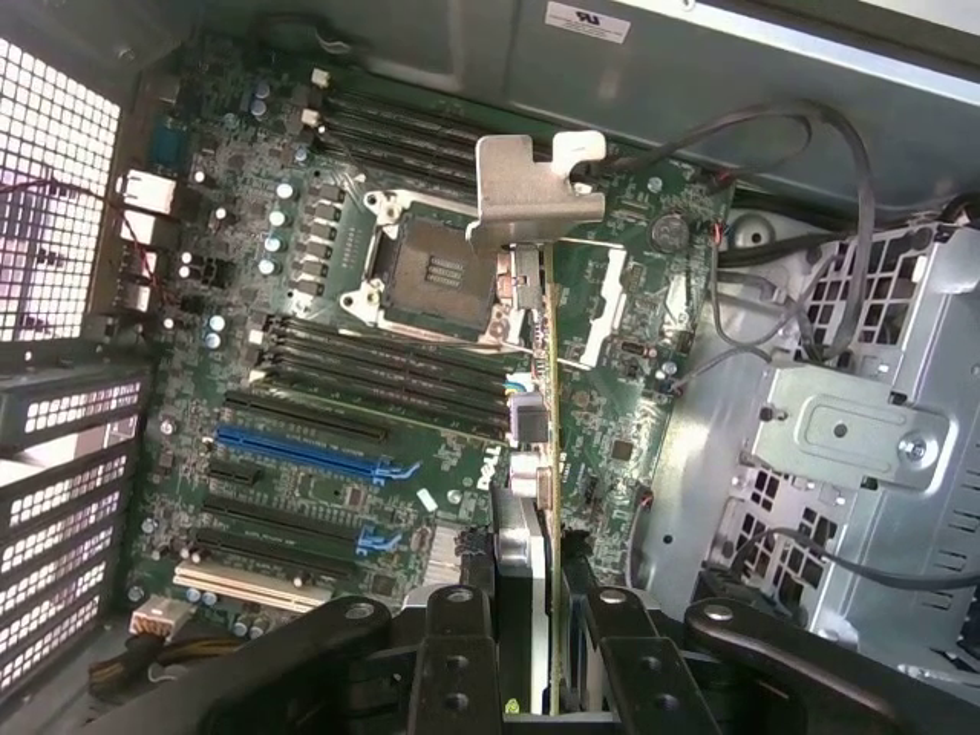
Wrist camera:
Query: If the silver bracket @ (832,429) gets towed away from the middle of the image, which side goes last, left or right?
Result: left
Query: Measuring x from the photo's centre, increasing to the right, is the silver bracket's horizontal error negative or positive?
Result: positive
